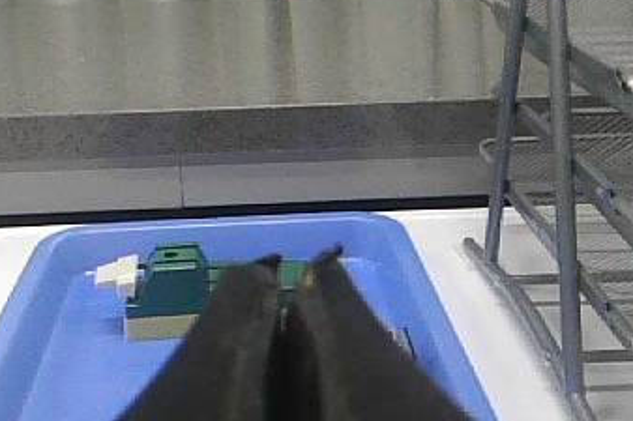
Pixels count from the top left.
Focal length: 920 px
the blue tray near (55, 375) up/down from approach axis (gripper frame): Down: 25 cm.
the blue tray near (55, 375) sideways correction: Left: 12 cm.
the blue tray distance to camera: 53 cm.
